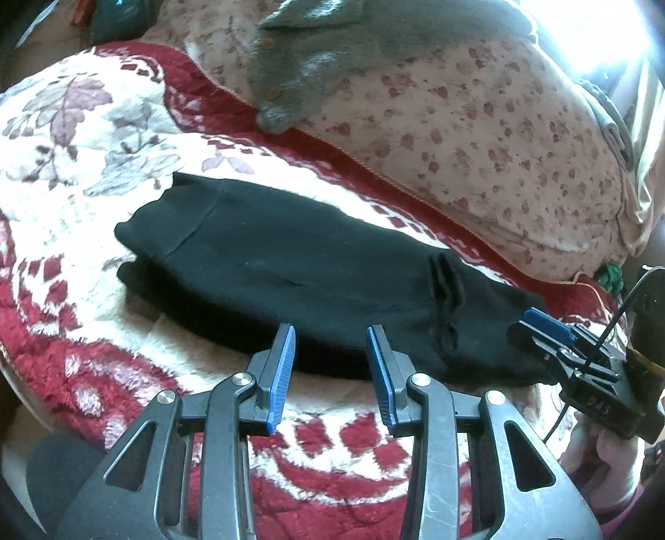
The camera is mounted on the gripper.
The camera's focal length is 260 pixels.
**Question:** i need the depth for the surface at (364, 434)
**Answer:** 15 cm.

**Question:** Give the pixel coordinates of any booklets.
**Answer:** I don't see any booklets in this image.

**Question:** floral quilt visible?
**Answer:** Yes.

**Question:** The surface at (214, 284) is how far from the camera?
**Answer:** 13 cm.

